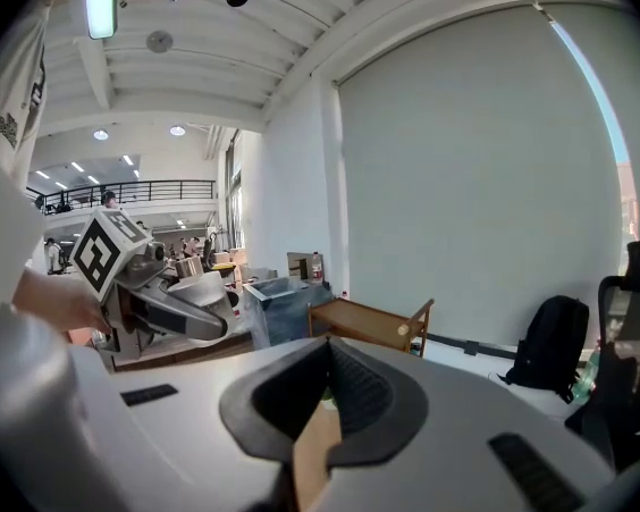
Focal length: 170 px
**Which has more distance from the camera: the point at (225, 202) or the point at (262, 219)?
a: the point at (225, 202) b: the point at (262, 219)**
a

**Which has more distance from the camera: the point at (395, 318) or the point at (252, 191)?
a: the point at (395, 318) b: the point at (252, 191)**
b

**Which has more distance from the camera: the point at (358, 117) or the point at (436, 201)?
a: the point at (436, 201) b: the point at (358, 117)**
b

**So how far away from us is the point at (313, 328) in this picture?
a: 1.89 m b: 1.21 m**
b

**What's the distance between the point at (436, 201) and the point at (252, 191)?
a: 1.75 m b: 2.70 m c: 6.47 m d: 4.18 m**
b

**how far is it the point at (395, 318) to the point at (358, 117)
a: 3.31 m b: 0.75 m c: 1.57 m**
c

